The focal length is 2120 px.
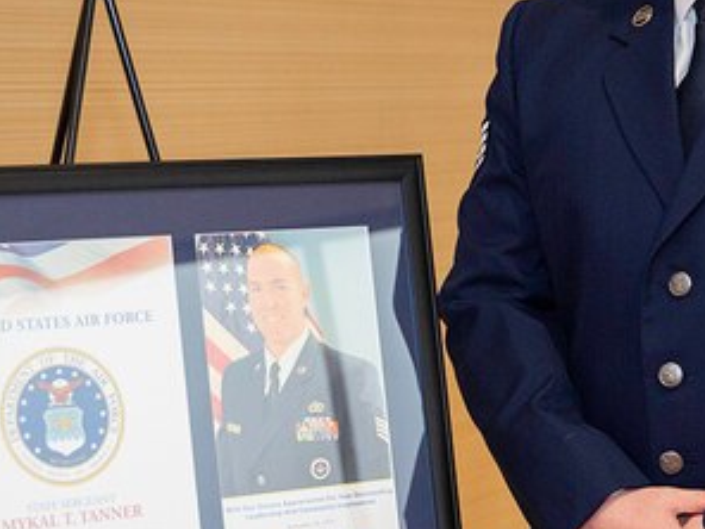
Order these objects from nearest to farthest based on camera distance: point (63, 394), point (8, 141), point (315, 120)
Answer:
point (63, 394)
point (8, 141)
point (315, 120)

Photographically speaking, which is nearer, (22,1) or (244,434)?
(244,434)

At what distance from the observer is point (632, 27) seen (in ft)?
7.38

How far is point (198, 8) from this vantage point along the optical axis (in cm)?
315

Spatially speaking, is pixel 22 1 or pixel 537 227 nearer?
pixel 537 227

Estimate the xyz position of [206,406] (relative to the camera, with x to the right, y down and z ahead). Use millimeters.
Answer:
(-158, 153, 2316)

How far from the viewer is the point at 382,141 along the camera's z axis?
3619 millimetres

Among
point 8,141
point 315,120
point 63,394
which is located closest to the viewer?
point 63,394

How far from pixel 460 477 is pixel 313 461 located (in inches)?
59.7

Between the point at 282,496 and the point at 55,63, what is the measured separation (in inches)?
31.5

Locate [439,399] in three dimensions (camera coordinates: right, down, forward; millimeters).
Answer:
(101, 157, 2478)

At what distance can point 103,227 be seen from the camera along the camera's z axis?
2.28 m

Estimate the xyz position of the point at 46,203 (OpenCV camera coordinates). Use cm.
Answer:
(-32, -6, 226)

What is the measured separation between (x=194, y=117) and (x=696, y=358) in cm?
120

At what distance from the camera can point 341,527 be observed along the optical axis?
2.37 meters

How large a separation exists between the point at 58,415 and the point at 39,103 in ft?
2.35

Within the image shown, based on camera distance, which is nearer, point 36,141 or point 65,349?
point 65,349

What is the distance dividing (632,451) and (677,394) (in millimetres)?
91

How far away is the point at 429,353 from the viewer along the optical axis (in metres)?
2.47

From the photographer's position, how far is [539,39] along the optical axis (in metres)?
2.35

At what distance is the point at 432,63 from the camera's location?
12.4 ft

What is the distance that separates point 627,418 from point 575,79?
37 cm

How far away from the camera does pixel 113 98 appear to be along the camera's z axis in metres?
2.97
